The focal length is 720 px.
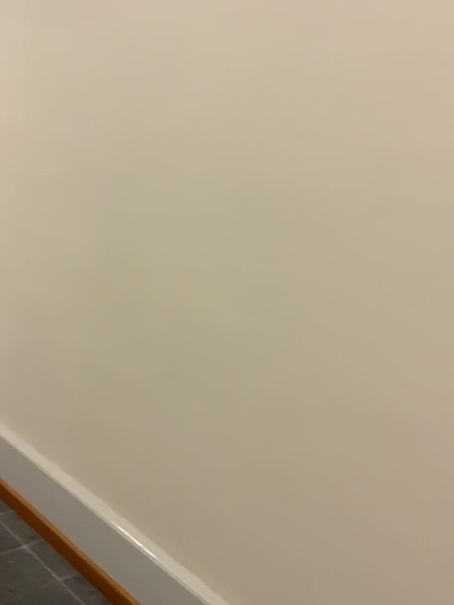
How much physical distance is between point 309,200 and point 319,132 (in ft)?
0.47

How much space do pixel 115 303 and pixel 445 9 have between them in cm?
118

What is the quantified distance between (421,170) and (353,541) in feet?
2.56

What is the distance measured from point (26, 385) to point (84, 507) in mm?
500

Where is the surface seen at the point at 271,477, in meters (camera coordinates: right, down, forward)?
(0.10, 0.40, 1.70)

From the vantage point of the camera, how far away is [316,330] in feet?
5.15

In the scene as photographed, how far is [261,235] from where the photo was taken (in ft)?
5.43

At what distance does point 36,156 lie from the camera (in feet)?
7.56

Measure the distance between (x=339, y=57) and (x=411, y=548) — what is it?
98 cm

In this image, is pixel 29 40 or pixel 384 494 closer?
pixel 384 494

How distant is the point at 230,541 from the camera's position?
1819mm

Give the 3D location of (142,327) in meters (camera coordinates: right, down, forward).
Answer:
(-0.23, 0.07, 1.99)

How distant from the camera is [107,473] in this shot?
2.17 meters

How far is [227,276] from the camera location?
5.72 ft

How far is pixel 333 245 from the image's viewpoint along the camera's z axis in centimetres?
152

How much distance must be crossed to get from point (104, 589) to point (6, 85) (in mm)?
1647

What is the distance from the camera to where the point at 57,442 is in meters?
2.36

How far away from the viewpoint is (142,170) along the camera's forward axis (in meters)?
1.93

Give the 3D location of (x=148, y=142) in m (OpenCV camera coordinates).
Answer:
(-0.21, -0.42, 1.90)
